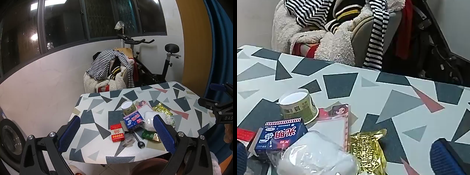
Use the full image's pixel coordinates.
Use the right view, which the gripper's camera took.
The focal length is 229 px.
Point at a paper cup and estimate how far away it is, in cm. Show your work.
Location: (299, 105)
Edge pixels: (282, 114), (313, 103)
Apparent size = √((313 - 282)² + (114 - 103)²) = 33 px
Physical size ≈ 7.2 cm
Depth = focal length · physical size / apparent size = 229 · 7.2 / 33 = 50.0 cm
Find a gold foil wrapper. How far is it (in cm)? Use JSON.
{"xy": [367, 151], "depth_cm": 41.1}
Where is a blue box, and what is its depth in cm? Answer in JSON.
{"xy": [281, 135], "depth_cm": 41.4}
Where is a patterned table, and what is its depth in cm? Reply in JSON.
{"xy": [443, 122], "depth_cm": 52.3}
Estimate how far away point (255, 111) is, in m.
0.540
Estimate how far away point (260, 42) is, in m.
1.307
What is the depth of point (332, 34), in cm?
97.5
